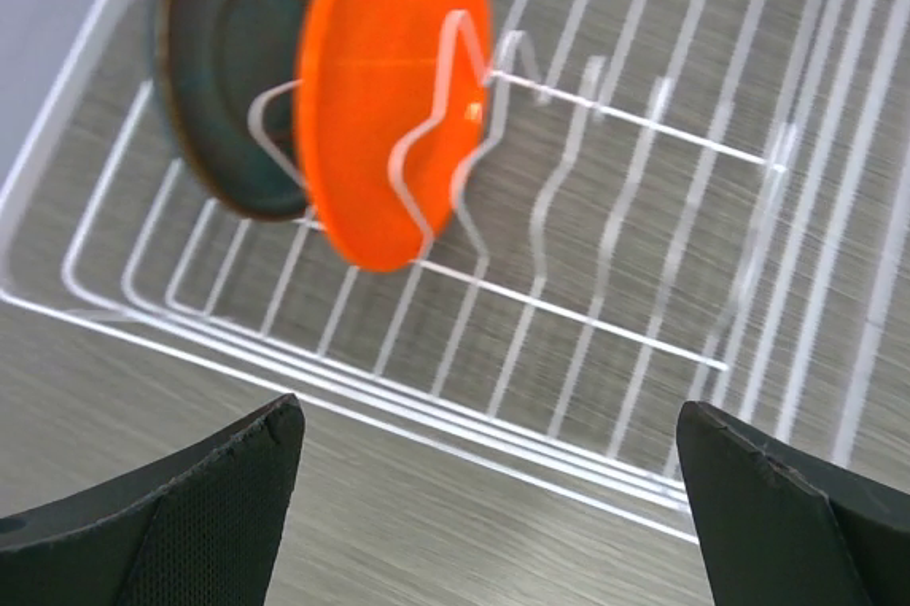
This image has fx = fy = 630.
Query: With the camera held level facing south, which way from centre lies the dark plate at pixel (228, 10), east or west?
Result: east
Query: Would the NumPy slice img[:, img.shape[1] // 2:] include the part of the dark plate at pixel (228, 10)?
Result: no
